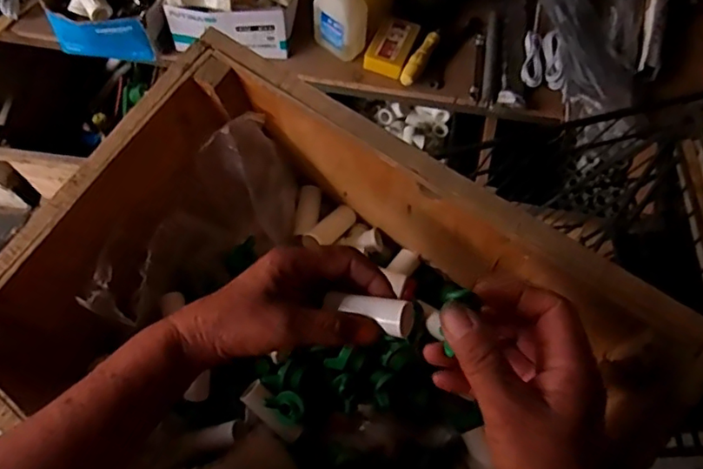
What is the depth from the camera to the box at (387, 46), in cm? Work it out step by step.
Opposite edges: (403, 20), (377, 74)
Actual size across the line of sight ≈ 10.1 cm
Apparent size = √((403 - 377)² + (74 - 20)²) = 60 px
Focal length ≈ 570 px
Distance = focal length × actual size / apparent size = 570 × 10.1 / 60 = 96.0 cm
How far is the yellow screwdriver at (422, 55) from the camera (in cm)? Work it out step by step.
Opposite edges: (438, 31), (402, 85)
Actual size across the line of sight ≈ 10.8 cm
Apparent size = √((438 - 402)² + (85 - 31)²) = 65 px
Distance = focal length × actual size / apparent size = 570 × 10.8 / 65 = 94.7 cm
